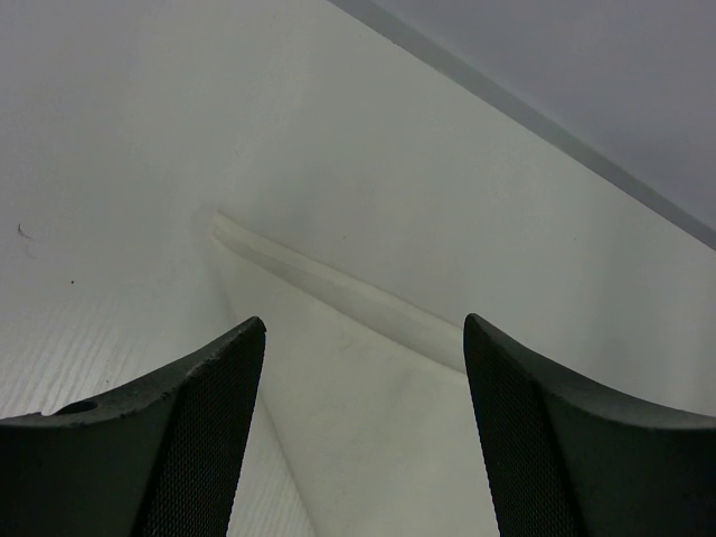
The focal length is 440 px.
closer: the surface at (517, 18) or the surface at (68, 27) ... surface at (68, 27)
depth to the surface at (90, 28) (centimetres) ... 24.7
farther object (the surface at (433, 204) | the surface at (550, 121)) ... surface at (550, 121)
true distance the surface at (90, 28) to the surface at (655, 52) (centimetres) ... 36.4
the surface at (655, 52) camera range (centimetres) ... 30.3
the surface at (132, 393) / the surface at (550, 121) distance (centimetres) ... 40.8
